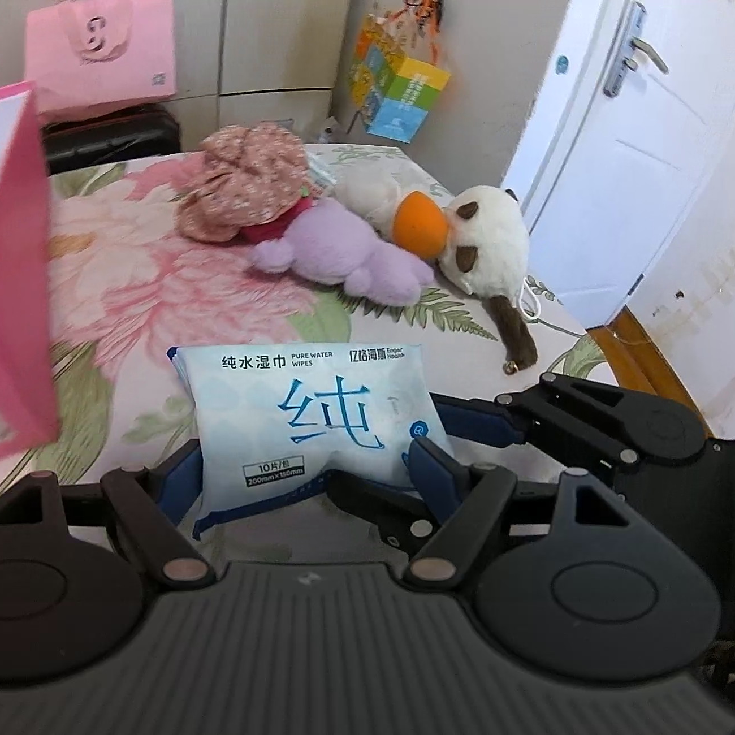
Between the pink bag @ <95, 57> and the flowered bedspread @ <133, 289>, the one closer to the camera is the flowered bedspread.
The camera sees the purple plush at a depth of 269 millimetres.
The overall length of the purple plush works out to 103 millimetres.
